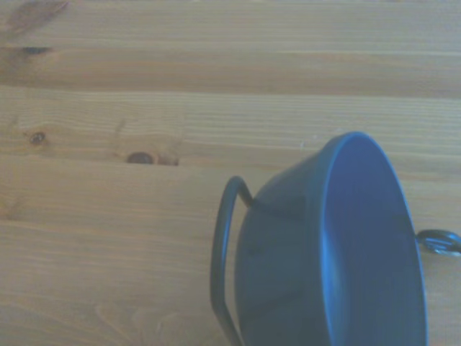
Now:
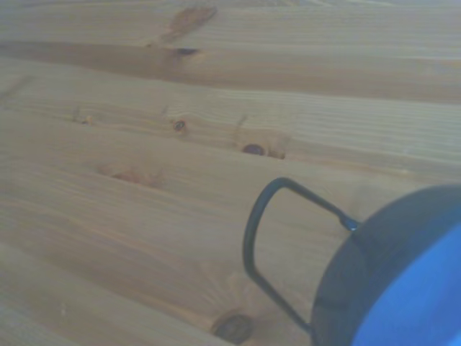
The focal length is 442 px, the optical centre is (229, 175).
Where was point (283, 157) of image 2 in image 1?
[176, 163]
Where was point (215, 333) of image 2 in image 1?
out of view
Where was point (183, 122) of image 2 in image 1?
[42, 134]
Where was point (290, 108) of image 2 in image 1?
[176, 109]
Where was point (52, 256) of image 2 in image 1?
out of view
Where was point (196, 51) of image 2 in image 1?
[46, 50]
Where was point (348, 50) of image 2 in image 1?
[228, 46]
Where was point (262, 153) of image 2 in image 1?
[151, 161]
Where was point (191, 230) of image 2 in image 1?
[74, 264]
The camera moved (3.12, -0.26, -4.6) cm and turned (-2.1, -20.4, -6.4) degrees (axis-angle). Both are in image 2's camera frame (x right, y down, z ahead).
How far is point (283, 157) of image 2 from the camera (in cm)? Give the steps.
Match in image 1: (176, 163)
Lens distortion: small
With the camera's turn undone = (176, 163) rotated by (2.1, 20.4, 6.4) degrees = (338, 149)
Disparity in x = 338 - 283 = 55 px
Pixels from centre = 338 - 229 = 109 px
Depth = (focal length * move right - pixels from centre * move ahead) / disparity = (442 * 3.12 - 109 * (-4.6)) / 55 = (1379.04 - (-501.4)) / 55 = 1880.44 / 55 = 34.2 cm
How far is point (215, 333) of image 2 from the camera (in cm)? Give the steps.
Match in image 1: out of view, so can't triangulate
Depth by eye ≈ 30.5 cm
